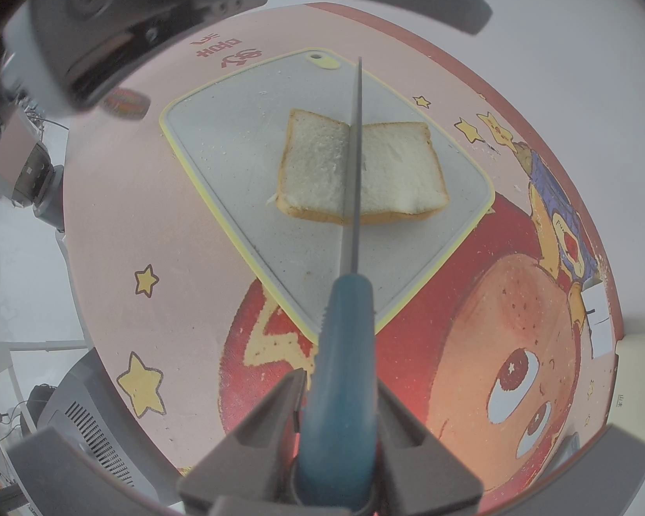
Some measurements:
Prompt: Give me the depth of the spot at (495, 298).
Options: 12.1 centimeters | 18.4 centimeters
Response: 12.1 centimeters

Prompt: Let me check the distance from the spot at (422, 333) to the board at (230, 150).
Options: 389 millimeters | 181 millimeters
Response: 181 millimeters

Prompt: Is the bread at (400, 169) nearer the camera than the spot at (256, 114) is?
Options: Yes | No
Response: Yes

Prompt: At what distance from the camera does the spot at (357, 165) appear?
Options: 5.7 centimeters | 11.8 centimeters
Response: 11.8 centimeters

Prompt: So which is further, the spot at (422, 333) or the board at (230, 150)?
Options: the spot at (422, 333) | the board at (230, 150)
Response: the board at (230, 150)

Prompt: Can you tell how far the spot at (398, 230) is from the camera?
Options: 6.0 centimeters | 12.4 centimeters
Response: 12.4 centimeters

